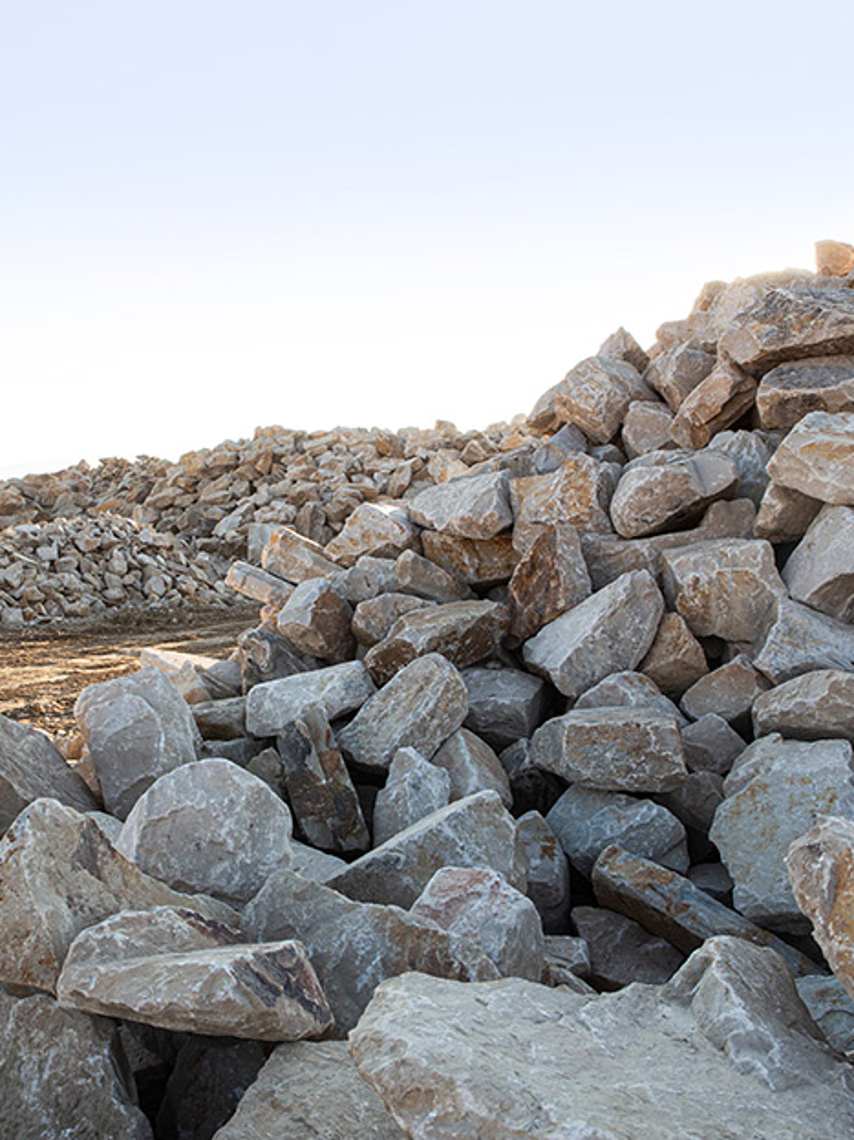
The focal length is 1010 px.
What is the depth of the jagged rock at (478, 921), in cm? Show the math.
Edge pixels: (426, 883), (545, 965)
Actual size ≈ 37.5 cm
Size in pixels = √((545 − 426)² + (965 − 883)²) = 145 px
Depth = focal length × actual size ÷ size in pixels = 1010 × 37.5 ÷ 145 = 261.2 cm
